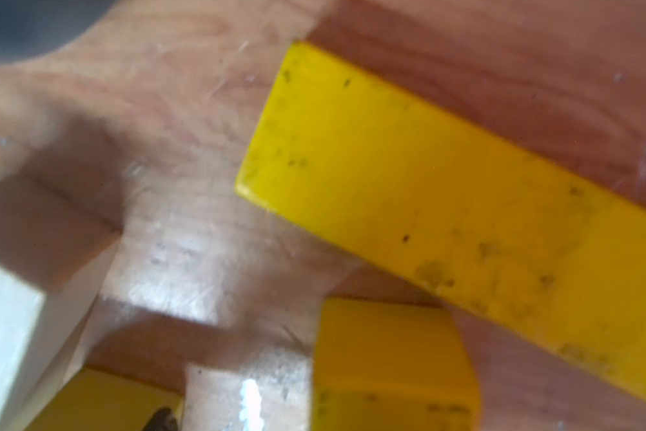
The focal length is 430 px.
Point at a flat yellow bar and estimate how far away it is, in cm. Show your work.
Pixel: (485, 221)
Opposite edges: (453, 304), (530, 152)
Span in the image = √((530 − 453)² + (304 − 152)²) = 170 px
Actual span ≈ 2.9 cm
Depth = focal length × actual span ÷ span in the image = 430 × 2.9 ÷ 170 = 7.3 cm
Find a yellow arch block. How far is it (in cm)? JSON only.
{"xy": [385, 373], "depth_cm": 7.6}
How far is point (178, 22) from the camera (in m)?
0.10
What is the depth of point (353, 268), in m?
0.10
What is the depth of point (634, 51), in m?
0.08
